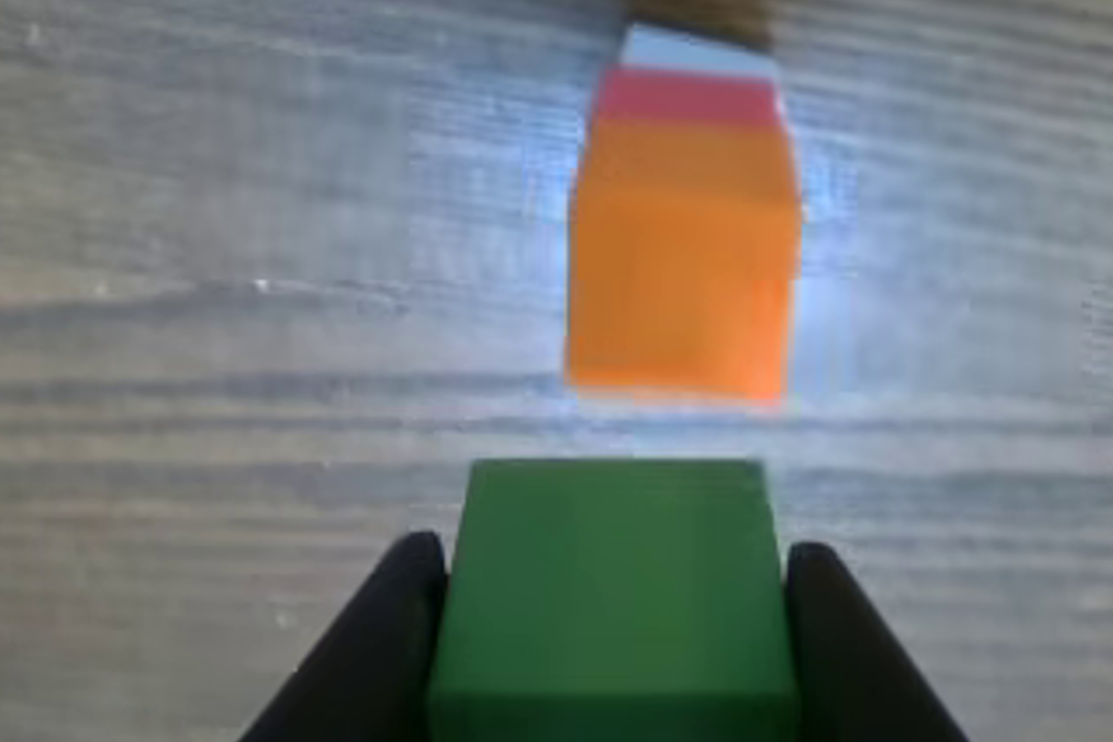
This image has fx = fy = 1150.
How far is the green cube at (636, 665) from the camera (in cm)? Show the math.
Real size ≈ 2.5 cm
Endpoints: (435, 665), (792, 665)
Apparent size = 792 - 435 = 357 px
Distance = focal length * real size / apparent size = 1150 * 2.5 / 357 = 8.1 cm
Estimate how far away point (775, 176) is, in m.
0.14
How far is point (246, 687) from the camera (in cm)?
26.1
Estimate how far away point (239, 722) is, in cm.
26.6
